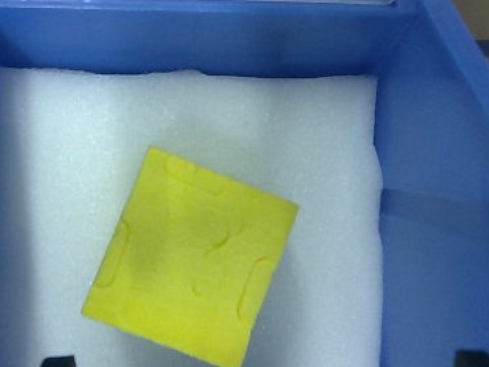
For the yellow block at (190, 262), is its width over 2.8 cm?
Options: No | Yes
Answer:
Yes
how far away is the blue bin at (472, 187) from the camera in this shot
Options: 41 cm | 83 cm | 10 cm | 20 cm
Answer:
20 cm
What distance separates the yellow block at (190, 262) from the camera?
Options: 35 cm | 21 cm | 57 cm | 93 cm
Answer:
21 cm
